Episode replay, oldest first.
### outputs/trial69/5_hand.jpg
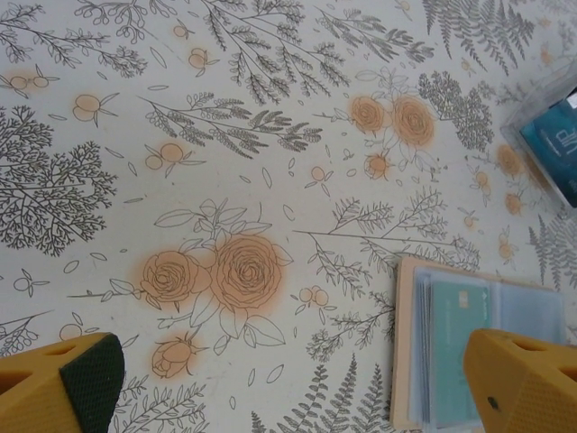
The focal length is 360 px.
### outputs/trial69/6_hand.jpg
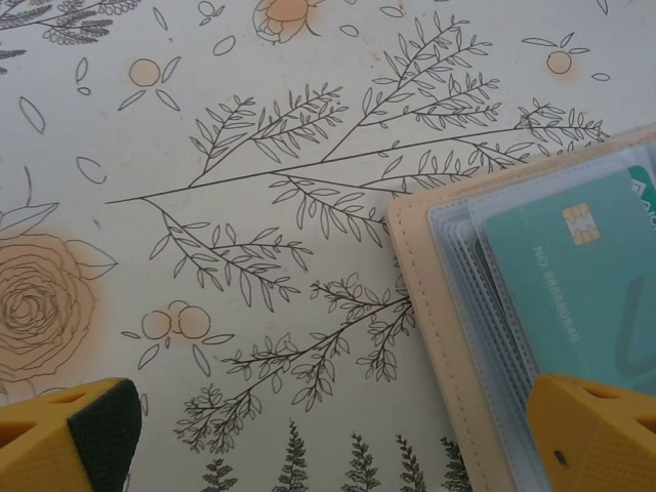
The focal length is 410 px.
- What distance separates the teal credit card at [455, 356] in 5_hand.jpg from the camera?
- It's roughly 23.0 cm from the lens.
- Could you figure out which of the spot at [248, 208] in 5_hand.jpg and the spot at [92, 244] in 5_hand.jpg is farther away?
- The farther one is the spot at [248, 208] in 5_hand.jpg.
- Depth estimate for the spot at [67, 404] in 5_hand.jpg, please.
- About 7.3 cm from the camera.
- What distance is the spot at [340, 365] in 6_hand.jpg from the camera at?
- Somewhere near 11.6 cm.
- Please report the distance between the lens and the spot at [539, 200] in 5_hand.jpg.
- About 31.4 cm from the camera.
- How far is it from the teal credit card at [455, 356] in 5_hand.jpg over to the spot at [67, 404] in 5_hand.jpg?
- That's roughly 22.8 cm.
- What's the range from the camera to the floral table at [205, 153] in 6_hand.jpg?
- Close to 12.1 cm.
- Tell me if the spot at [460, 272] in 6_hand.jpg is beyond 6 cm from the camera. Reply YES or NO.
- YES
